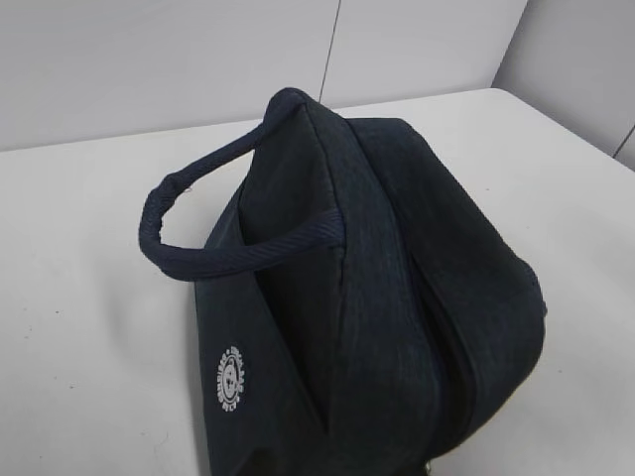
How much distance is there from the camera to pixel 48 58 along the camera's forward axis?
16.84 inches

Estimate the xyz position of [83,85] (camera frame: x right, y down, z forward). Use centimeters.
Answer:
(-21.9, -12.8, 46.2)

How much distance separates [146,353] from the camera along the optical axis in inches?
12.70

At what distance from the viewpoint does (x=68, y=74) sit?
1.466 ft

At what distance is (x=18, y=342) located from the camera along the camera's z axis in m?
0.32

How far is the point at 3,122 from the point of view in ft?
1.47

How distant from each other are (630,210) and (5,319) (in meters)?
0.59

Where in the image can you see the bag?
(397, 297)

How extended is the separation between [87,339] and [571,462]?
0.33 metres

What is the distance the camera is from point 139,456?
281 millimetres

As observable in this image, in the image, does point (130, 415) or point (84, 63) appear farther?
point (84, 63)

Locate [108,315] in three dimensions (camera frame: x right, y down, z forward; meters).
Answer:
(-0.143, 0.064, 0.337)

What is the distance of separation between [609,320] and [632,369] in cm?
4.5

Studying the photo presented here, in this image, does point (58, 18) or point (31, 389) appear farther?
point (58, 18)

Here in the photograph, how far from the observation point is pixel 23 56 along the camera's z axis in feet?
1.36

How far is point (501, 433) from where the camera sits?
1.067 feet

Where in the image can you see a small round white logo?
(229,379)

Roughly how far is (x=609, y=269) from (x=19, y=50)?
560 millimetres
